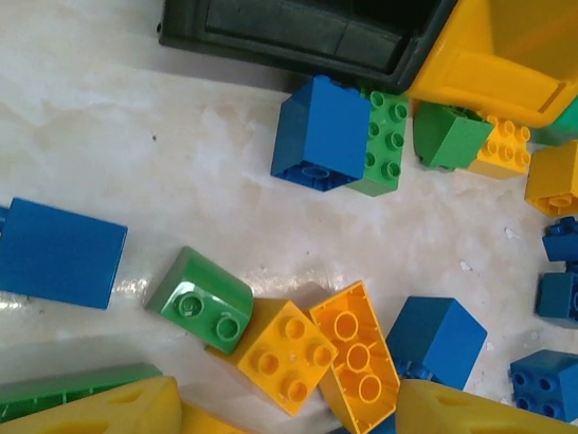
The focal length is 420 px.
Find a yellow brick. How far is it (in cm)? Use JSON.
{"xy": [284, 354], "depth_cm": 15.5}
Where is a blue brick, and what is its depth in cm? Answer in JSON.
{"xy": [57, 254], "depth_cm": 14.3}
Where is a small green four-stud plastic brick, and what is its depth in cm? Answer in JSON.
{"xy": [205, 301], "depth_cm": 15.1}
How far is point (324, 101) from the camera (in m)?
0.181
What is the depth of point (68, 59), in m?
0.164
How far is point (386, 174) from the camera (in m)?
0.207
